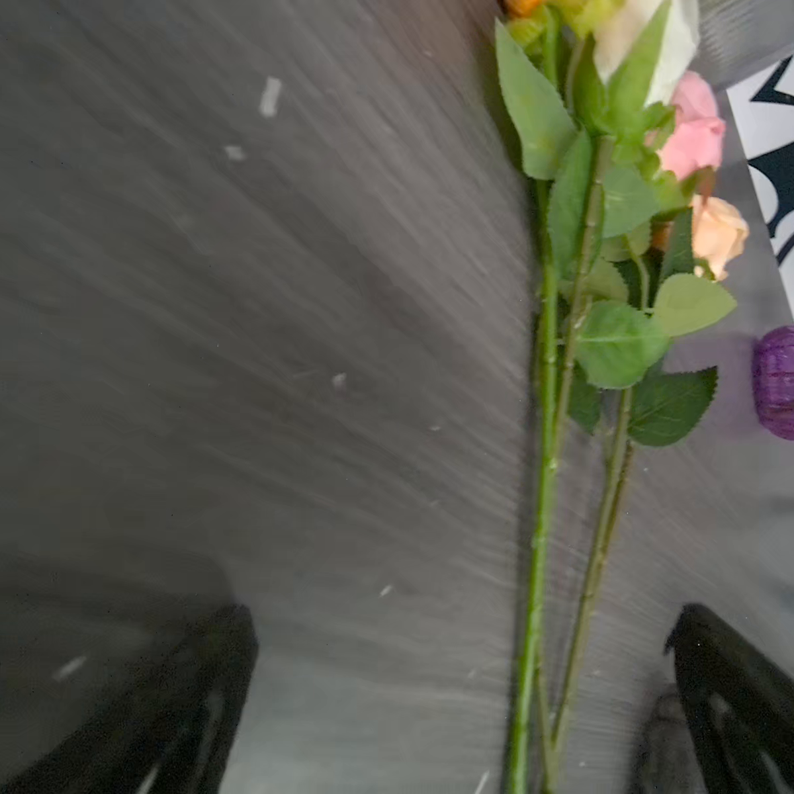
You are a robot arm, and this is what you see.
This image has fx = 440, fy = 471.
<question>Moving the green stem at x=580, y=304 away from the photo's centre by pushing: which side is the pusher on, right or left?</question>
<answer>Left.</answer>
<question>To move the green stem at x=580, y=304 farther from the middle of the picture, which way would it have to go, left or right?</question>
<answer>Right.</answer>
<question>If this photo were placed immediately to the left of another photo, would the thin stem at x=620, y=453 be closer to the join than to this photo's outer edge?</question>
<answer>Yes.</answer>
